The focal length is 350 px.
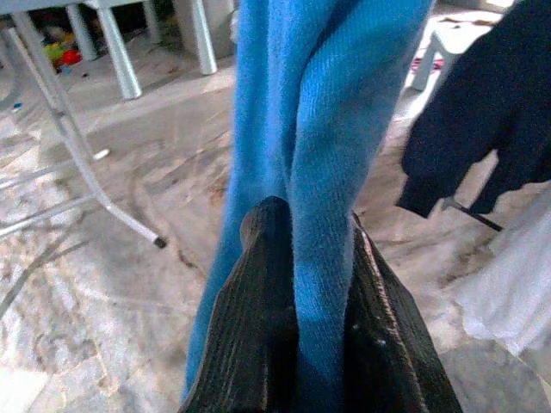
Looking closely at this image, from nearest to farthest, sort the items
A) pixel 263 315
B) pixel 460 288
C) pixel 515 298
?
pixel 263 315, pixel 515 298, pixel 460 288

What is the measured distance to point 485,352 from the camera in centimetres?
83.0

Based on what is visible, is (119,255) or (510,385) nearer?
(510,385)

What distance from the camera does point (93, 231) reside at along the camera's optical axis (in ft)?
3.617

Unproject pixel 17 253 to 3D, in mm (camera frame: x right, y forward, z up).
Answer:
(-771, 1053, -153)

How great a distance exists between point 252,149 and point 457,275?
103.3 cm

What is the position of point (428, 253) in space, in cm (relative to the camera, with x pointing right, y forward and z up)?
(45.2, 103.1, -15.0)

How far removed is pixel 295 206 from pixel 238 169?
0.196ft

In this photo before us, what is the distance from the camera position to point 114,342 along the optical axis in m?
0.856

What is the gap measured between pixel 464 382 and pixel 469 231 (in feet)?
1.561

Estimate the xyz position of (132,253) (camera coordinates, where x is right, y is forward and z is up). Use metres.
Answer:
(-0.421, 1.037, -0.151)

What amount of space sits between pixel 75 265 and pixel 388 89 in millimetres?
1142

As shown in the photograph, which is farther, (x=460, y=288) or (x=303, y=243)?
(x=460, y=288)

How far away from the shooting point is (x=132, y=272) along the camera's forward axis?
991 millimetres

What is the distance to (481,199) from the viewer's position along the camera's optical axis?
68.0 cm

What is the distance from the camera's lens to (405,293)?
6.5 cm

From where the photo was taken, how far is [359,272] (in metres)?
0.065

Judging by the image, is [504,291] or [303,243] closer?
[303,243]

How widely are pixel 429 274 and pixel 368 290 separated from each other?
1022mm

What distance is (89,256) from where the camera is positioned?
3.386 feet

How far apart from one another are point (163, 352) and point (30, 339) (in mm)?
338

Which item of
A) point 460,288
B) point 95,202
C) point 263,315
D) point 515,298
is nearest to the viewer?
point 263,315

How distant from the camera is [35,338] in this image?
0.868 metres
